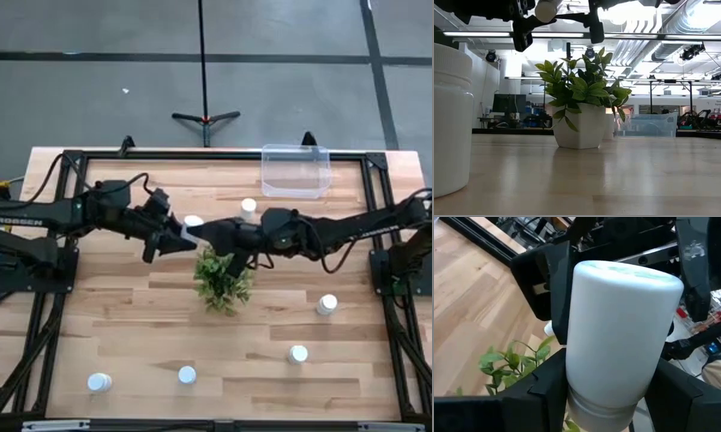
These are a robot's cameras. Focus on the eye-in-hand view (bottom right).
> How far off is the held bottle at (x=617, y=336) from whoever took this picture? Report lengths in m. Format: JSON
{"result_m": 0.068}
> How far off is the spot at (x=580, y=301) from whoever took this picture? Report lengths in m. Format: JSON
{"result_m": 0.072}
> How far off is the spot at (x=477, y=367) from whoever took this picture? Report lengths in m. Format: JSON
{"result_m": 0.348}
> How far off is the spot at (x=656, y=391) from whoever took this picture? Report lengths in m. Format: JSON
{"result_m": 0.082}
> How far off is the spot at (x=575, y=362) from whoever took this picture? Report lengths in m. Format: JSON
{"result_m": 0.080}
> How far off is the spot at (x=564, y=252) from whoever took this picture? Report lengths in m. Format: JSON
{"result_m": 0.133}
